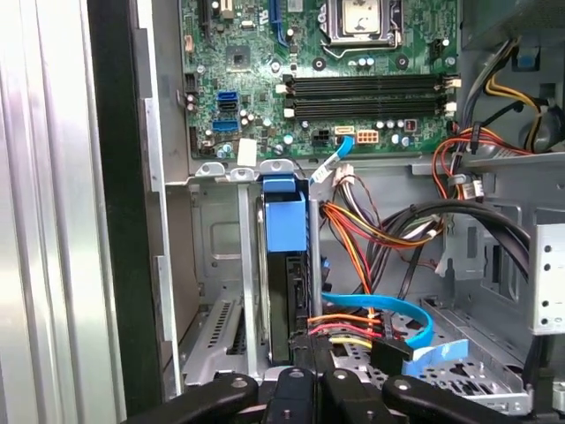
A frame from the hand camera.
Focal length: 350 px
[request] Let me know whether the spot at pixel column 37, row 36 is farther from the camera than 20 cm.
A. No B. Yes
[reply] B
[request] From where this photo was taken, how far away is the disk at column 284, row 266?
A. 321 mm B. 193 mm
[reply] B
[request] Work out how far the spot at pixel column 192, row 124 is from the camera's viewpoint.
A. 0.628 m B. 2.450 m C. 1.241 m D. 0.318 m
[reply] D
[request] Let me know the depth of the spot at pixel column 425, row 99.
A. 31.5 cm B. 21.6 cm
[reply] A
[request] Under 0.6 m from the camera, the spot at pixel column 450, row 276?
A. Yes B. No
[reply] A
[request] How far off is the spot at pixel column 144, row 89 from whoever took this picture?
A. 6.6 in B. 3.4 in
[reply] A
